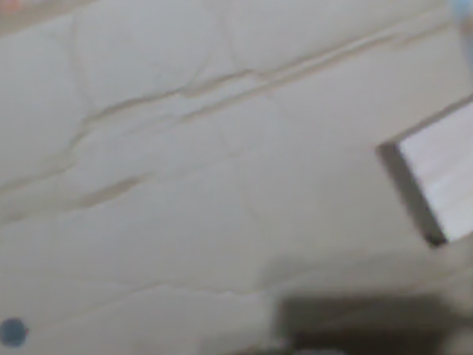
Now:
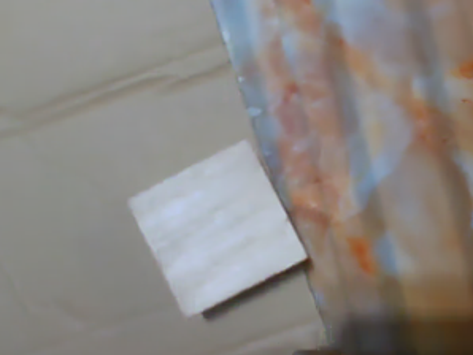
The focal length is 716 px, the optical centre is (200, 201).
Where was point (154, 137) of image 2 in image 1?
[386, 90]
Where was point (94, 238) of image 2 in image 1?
[334, 180]
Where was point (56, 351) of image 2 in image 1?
[303, 277]
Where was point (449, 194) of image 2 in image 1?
out of view
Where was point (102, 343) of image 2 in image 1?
[343, 269]
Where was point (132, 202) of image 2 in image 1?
[403, 144]
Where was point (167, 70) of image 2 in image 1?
[396, 31]
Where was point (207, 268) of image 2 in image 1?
[470, 199]
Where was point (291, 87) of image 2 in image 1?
out of view
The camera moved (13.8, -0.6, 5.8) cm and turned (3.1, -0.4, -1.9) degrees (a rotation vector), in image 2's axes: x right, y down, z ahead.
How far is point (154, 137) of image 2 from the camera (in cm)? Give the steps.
Same point in image 1: (386, 90)
Lens distortion: small
Without the rotation = (386, 90) rotated by (-3.1, 0.4, 1.9) degrees = (393, 135)
Disparity in x = 393 − 154 = 239 px
Pixels from centre = 393 − 200 = 193 px
Depth = (focal length × move right − pixels from centre × move ahead) ÷ disparity = (716 × 13.8 − 193 × 5.8) ÷ 239 = (9880.8 − 1119.4) ÷ 239 = 8761.4 ÷ 239 = 36.7 cm
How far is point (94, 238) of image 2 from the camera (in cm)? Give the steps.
Same point in image 1: (334, 180)
Lens distortion: small
Without the rotation = (334, 180) rotated by (-3.1, 0.4, 1.9) degrees = (339, 223)
Disparity in x = 339 − 94 = 245 px
Pixels from centre = 339 − 200 = 139 px
Depth = (focal length × move right − pixels from centre × move ahead) ÷ disparity = (716 × 13.8 − 139 × 5.8) ÷ 245 = (9880.8 − 806.2) ÷ 245 = 9074.6 ÷ 245 = 37.0 cm
